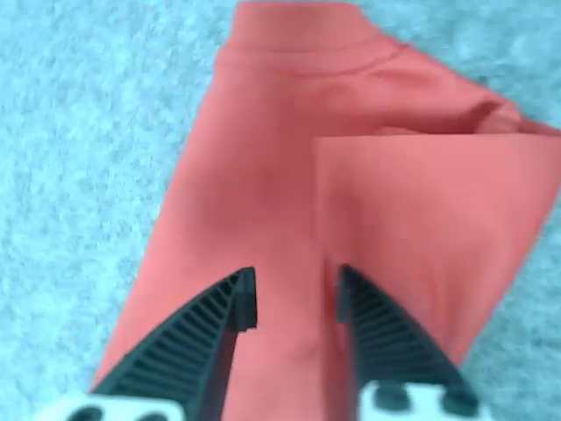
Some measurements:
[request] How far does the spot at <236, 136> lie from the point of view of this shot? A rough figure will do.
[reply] Looks like 18cm.
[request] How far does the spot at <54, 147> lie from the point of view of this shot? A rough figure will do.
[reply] Looks like 22cm.
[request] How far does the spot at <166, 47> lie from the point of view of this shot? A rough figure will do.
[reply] Looks like 20cm.
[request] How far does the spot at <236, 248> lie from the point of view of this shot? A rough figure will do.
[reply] Looks like 18cm.
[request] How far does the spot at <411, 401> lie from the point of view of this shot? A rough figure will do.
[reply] Looks like 7cm.
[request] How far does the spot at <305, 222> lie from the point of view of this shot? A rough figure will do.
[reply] Looks like 17cm.
